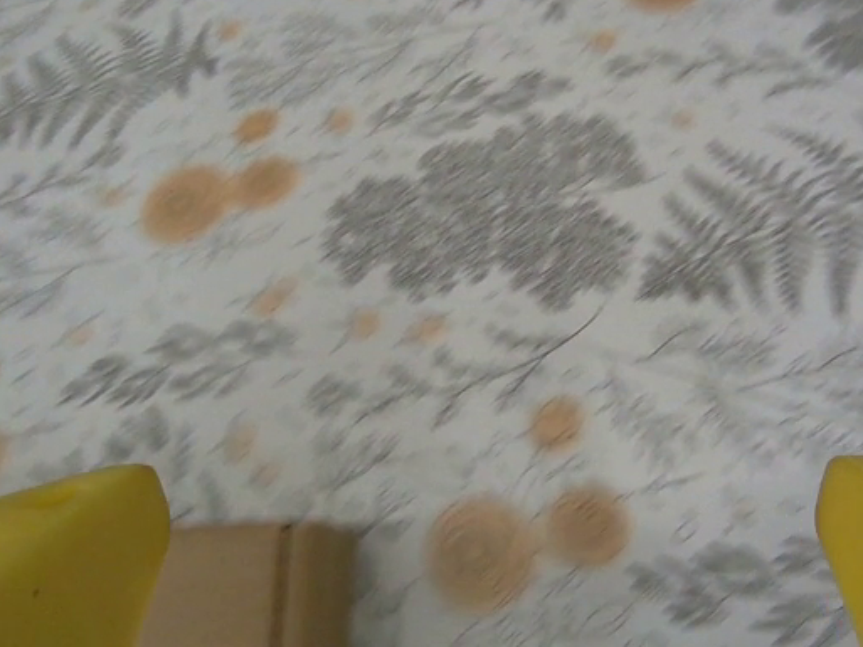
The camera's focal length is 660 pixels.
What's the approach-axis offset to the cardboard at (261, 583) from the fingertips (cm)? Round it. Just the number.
6

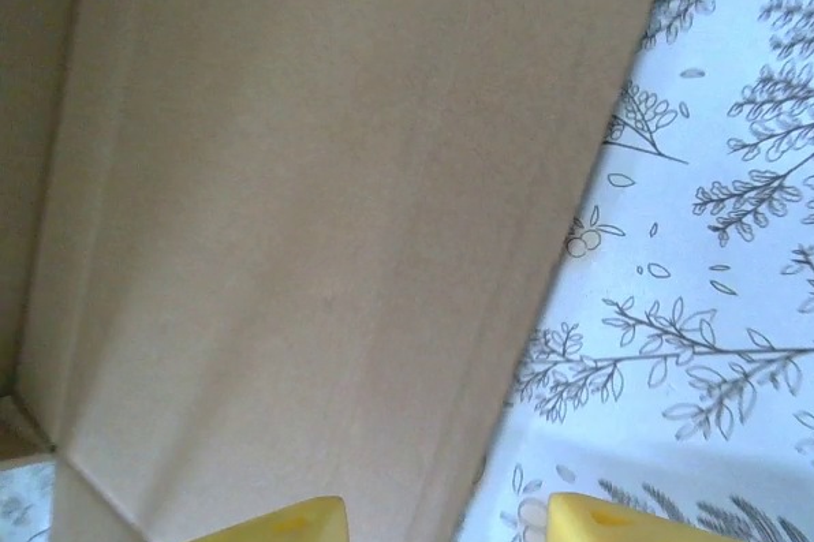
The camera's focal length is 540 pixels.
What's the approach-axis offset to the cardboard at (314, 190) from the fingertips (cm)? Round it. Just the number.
11

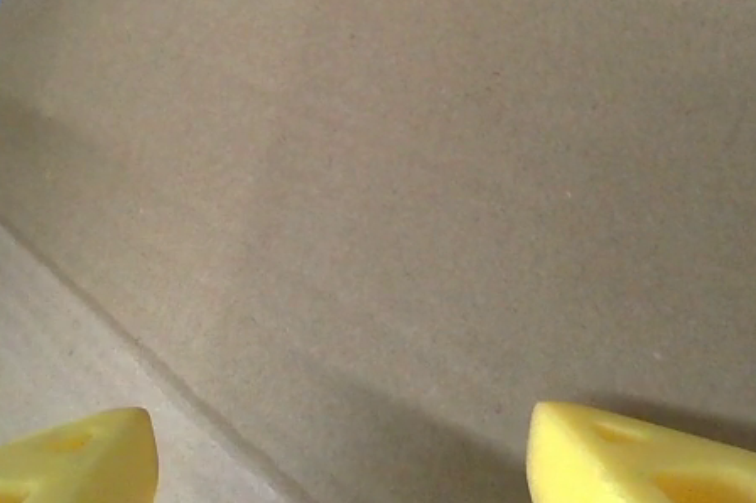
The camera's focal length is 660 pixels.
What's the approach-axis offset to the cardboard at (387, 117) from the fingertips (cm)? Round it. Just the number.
6

